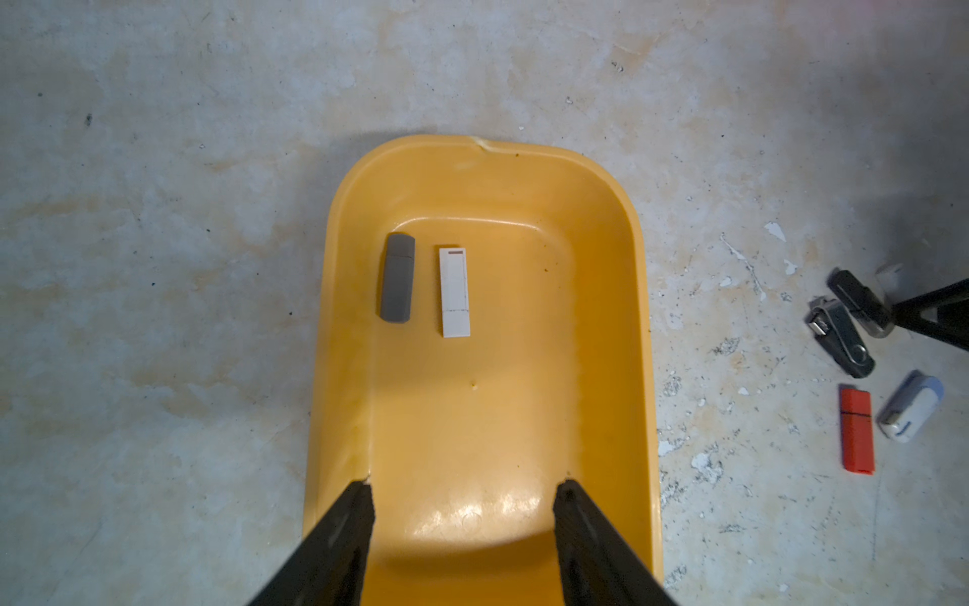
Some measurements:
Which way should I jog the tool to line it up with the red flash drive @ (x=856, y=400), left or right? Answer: That's right.
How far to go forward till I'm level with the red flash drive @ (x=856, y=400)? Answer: I'd say 0.129 meters.
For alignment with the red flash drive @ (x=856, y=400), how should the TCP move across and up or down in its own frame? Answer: The gripper should go 0.283 meters right and 0.083 meters down.
